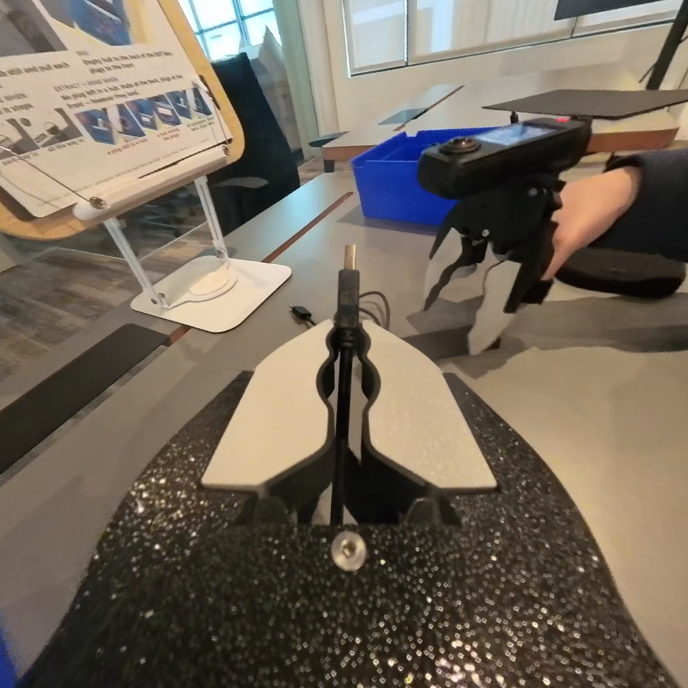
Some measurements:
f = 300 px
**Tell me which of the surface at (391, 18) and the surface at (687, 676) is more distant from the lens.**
That's the surface at (391, 18).

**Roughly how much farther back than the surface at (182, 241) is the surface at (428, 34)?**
Depth difference is 0.51 m.

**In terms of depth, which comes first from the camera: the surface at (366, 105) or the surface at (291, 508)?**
Should be the surface at (291, 508).

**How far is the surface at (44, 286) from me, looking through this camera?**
2.29 m.

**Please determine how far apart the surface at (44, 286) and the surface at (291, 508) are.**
Looks like 3.23 m.

